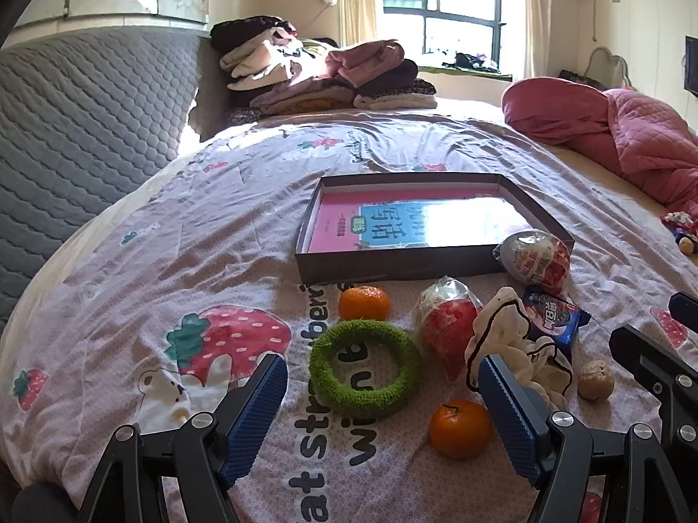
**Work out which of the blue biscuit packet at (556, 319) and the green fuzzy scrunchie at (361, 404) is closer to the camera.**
green fuzzy scrunchie

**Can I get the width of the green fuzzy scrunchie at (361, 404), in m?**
0.075

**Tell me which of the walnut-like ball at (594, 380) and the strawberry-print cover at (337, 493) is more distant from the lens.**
walnut-like ball

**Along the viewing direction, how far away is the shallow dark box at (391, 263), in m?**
0.284

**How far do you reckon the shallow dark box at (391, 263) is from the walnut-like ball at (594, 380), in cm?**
20.5

